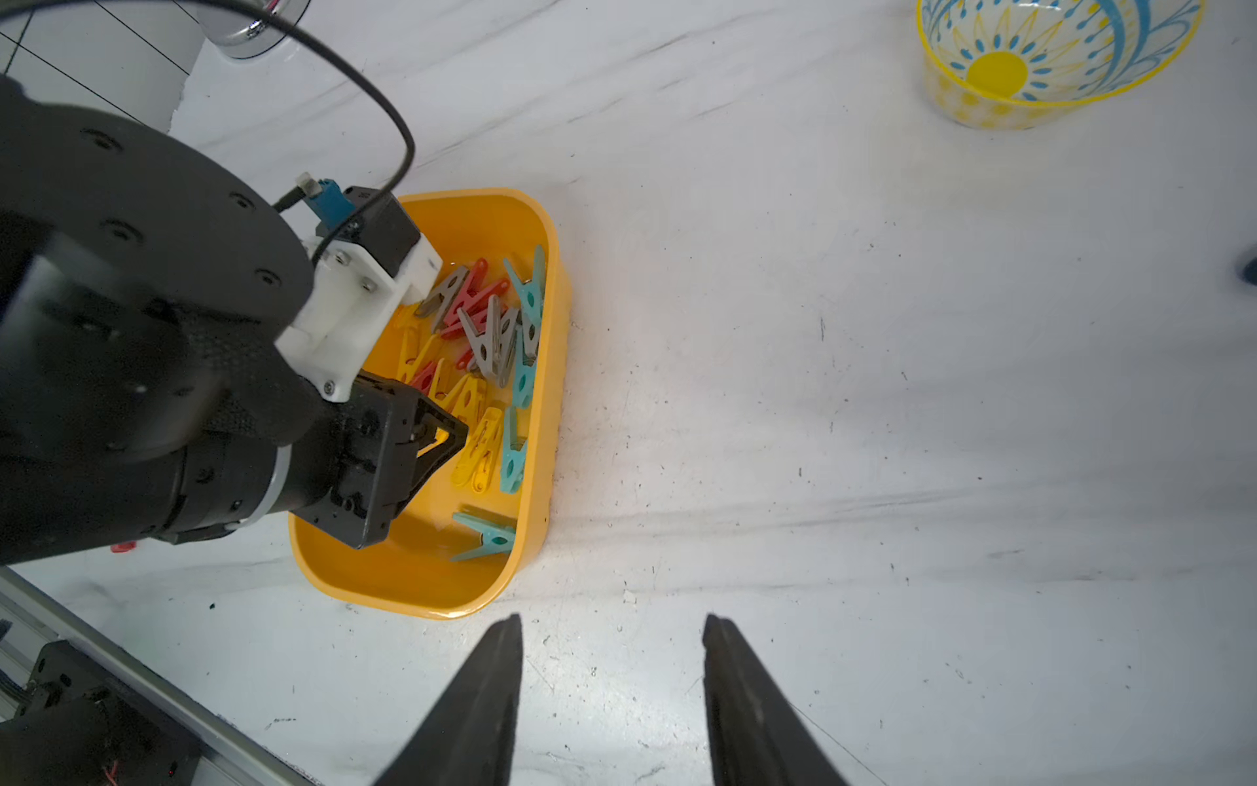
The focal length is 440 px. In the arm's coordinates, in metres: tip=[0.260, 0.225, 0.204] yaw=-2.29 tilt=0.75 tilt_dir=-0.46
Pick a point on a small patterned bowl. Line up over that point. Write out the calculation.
Small patterned bowl: pixel (1041, 61)
Spot straight below the gripper: (689, 561)
Error right in the image ≈ 0.232 m
Error up in the image ≈ 0.286 m
Image right, in the arm's axes = (cos(yaw), sin(yaw)) = (cos(-2.29), sin(-2.29)) = (-0.659, -0.752)
Image up, in the arm's axes = (-sin(yaw), cos(yaw)) = (0.752, -0.659)
Move = error right × image right + error up × image up = 0.232 × (-0.659, -0.752) + 0.286 × (0.752, -0.659) = (0.062, -0.363) m
New position = tip + move = (0.260, 0.225) + (0.062, -0.363) = (0.322, -0.138) m
Length of the move = √(0.062² + (-0.363)²) = 0.368 m
Lined up already (within 0.02 m)? 0.368 ≥ 0.02, so no
